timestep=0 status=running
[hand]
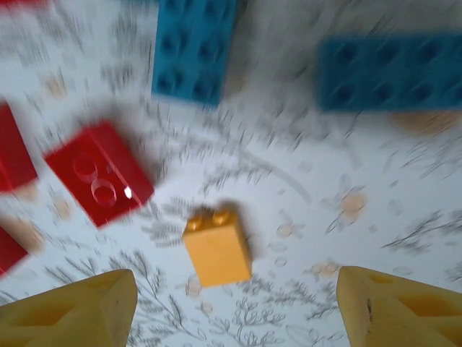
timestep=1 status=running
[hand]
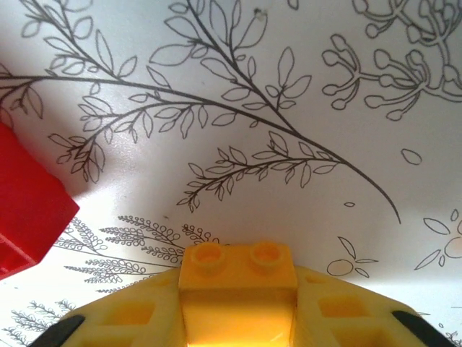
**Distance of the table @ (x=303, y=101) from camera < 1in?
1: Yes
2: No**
2: No

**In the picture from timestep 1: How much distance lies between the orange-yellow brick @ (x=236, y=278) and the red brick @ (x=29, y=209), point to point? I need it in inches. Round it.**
2in

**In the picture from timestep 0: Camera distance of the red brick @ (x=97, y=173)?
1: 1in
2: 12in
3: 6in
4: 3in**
3: 6in

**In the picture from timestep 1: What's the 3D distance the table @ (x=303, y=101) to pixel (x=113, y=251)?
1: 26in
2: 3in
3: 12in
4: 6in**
2: 3in

